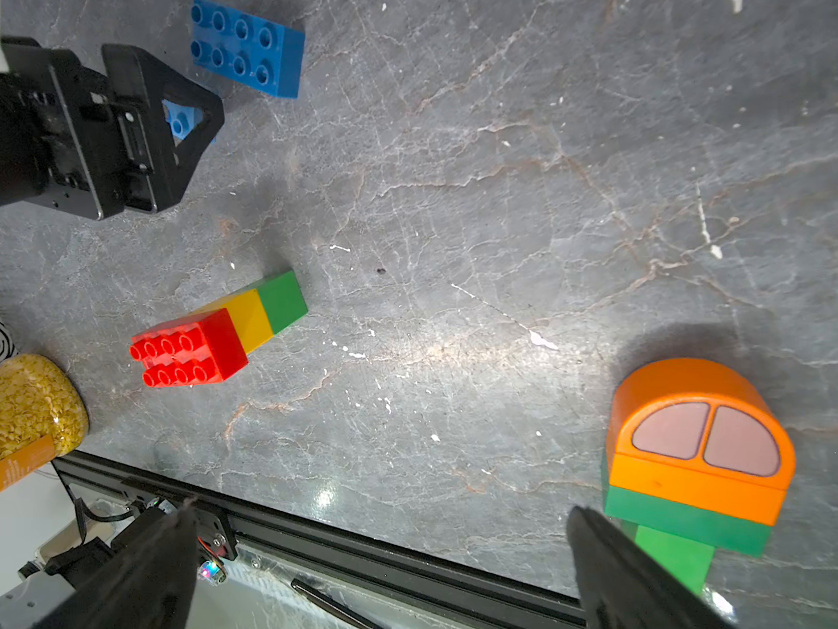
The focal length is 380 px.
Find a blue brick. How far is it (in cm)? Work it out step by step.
Position in the image: (242, 46)
Edges: (192, 31), (301, 68)
Apparent size = sqrt((301 - 192)**2 + (68 - 31)**2) = 115 px
True size ~ 6.6 cm
Depth = focal length * true size / apparent size = 380 * 6.6 / 115 = 21.8 cm
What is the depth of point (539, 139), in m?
0.183
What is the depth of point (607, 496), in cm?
19.9
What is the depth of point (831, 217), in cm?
15.1
